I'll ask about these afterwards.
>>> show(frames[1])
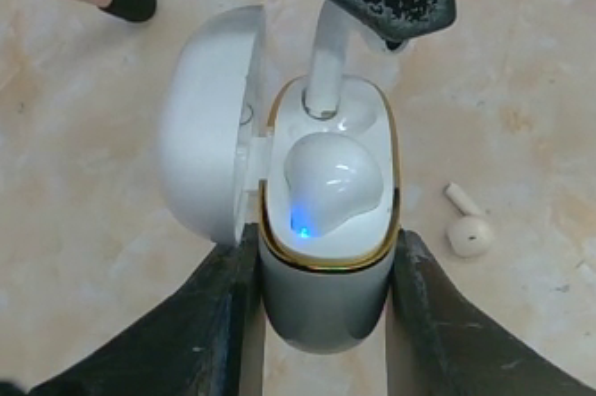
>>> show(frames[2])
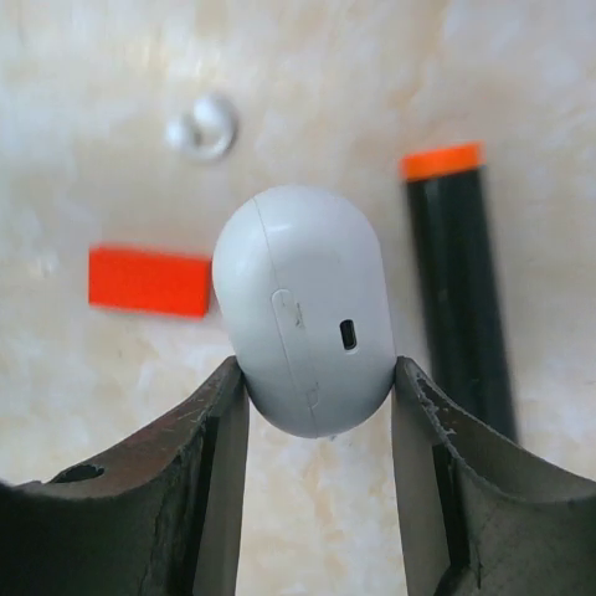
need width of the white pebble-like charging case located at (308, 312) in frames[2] ~39 millimetres
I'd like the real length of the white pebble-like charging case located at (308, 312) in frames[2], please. ~63 millimetres
